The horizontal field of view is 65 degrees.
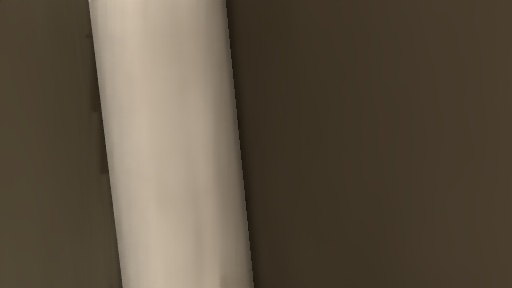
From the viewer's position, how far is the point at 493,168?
0.149m

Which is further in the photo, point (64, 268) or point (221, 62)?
point (221, 62)

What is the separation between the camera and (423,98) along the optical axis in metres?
0.179

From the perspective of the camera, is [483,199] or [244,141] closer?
[483,199]

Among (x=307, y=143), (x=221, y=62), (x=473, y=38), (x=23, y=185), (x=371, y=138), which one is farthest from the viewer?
(x=221, y=62)

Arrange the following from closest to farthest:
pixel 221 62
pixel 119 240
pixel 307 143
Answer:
1. pixel 307 143
2. pixel 119 240
3. pixel 221 62

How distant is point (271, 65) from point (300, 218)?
0.133 meters

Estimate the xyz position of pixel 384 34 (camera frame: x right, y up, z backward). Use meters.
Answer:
(0.064, 0.054, -0.200)

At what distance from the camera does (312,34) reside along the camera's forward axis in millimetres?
272

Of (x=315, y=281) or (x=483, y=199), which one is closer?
(x=483, y=199)

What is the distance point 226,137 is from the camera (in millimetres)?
470

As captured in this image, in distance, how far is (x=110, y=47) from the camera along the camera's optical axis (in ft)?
1.404

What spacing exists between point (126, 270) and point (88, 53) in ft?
0.792

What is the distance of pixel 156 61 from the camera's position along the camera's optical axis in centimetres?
44.3

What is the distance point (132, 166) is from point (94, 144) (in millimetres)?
166

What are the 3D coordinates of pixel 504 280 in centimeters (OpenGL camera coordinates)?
(9.2, -5.1, -14.9)

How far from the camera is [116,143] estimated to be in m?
0.433

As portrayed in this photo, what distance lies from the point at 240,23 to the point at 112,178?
214 mm

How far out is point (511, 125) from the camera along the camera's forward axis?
5.50 inches

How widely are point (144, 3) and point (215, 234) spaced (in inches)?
10.67

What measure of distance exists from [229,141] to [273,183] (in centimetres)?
11.1

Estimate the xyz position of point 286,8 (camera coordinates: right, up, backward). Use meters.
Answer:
(0.023, 0.104, -0.307)

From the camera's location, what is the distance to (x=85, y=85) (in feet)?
0.848
